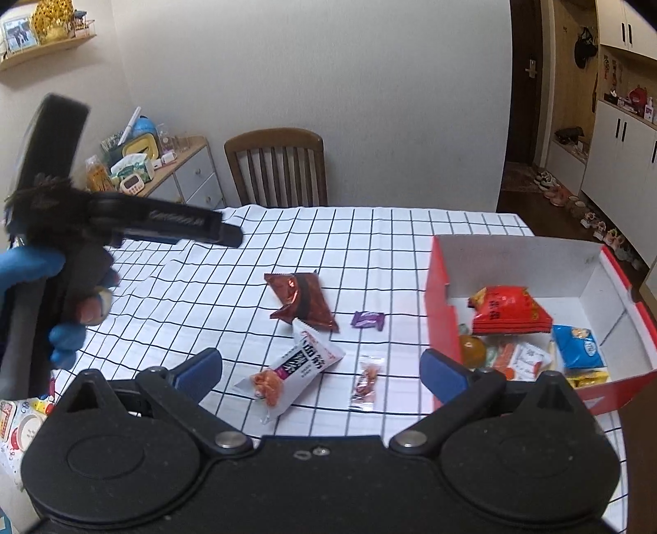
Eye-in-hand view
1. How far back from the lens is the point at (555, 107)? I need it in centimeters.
173.8 cm from the camera.
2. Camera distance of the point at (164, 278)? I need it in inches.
Its depth is about 19.6 in.
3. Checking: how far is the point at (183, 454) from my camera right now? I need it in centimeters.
It's roughly 4.8 cm from the lens.
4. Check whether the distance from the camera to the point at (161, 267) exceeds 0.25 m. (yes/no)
yes
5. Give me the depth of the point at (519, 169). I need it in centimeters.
223.9 cm, roughly.
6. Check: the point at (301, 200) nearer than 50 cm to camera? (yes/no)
no
